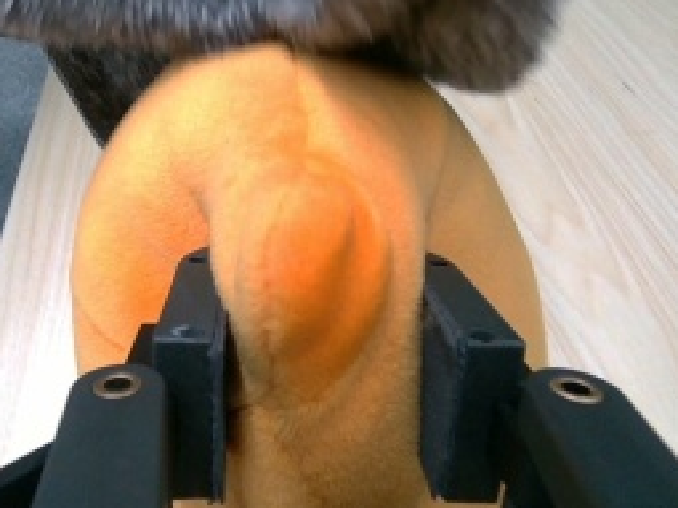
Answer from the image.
<question>Which one is closer up, the point at (259, 49) or the point at (596, 232)?</question>
<answer>The point at (259, 49).</answer>
<question>The point at (519, 304) or the point at (580, 394), farther from camera?</question>
<answer>The point at (519, 304).</answer>
<question>The point at (54, 190) — depth (millimetres)?</question>
<answer>249 millimeters.</answer>
<question>Check whether the distance from the camera to the point at (674, 38) is below 700 millimeters.</question>
<answer>Yes.</answer>
<question>Can you tell how far the point at (251, 320) is from the camera (millimetres)?</question>
<answer>77 millimeters.</answer>
